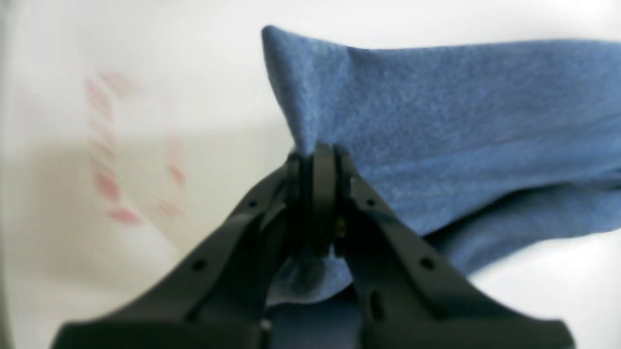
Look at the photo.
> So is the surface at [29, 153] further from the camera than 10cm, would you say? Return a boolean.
True
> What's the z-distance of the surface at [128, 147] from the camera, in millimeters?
About 292mm.
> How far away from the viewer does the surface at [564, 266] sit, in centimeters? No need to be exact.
About 25cm.
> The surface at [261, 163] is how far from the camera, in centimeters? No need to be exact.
About 28cm.
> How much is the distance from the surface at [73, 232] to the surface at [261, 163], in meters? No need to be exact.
About 0.21m.
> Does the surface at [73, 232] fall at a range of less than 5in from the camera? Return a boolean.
False
